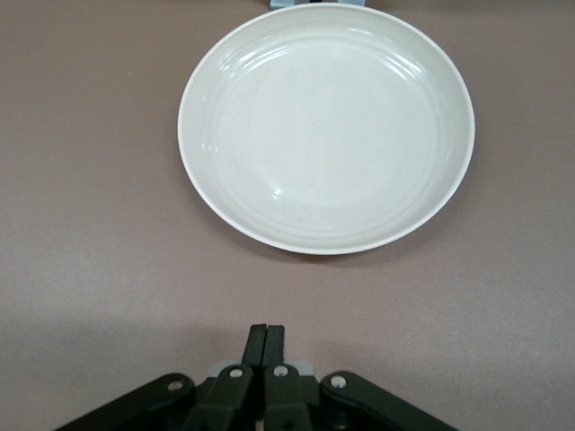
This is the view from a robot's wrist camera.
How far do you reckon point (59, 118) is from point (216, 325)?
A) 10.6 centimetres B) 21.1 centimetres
B
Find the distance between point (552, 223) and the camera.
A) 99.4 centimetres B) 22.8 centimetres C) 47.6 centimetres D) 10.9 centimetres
B
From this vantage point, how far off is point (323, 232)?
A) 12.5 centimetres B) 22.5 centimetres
B
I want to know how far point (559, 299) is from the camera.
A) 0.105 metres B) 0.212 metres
B
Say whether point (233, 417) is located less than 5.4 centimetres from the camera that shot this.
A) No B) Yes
A
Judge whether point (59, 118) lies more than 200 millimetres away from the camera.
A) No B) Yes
B
